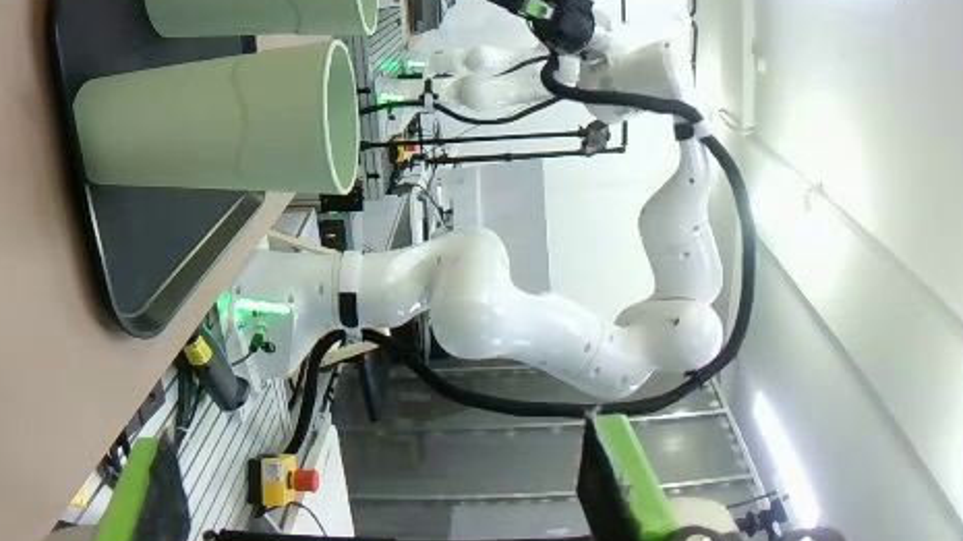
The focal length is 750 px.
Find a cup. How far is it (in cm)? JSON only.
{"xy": [261, 119], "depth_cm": 37.9}
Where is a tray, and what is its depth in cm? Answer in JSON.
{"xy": [156, 241], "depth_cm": 51.5}
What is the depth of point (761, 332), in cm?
385.9
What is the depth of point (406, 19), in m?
2.562
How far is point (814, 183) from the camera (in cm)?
316.1
